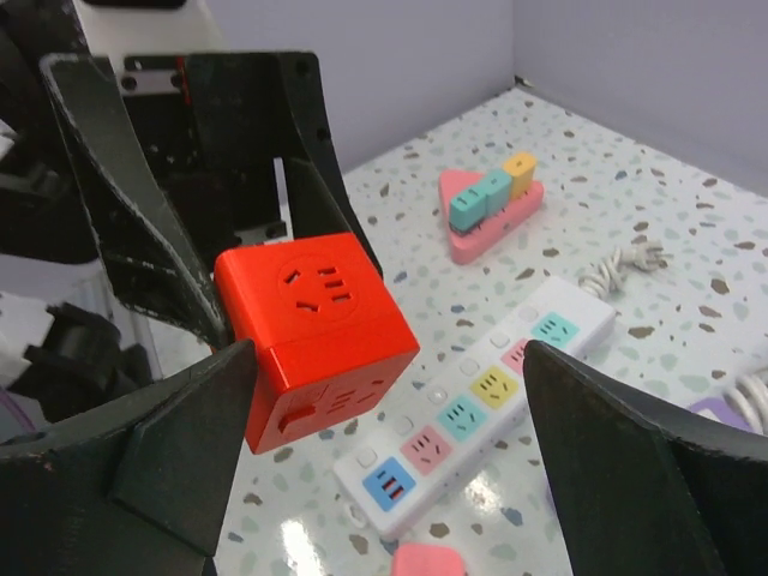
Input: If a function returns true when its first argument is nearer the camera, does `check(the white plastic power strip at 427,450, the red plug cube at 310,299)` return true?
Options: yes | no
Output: no
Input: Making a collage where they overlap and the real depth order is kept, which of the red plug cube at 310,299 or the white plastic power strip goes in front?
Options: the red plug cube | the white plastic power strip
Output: the red plug cube
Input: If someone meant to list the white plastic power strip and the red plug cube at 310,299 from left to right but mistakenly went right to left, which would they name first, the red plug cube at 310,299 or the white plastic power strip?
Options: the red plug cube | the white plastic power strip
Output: the white plastic power strip
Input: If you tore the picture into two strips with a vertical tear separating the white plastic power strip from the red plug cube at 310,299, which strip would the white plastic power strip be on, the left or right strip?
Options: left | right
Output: right
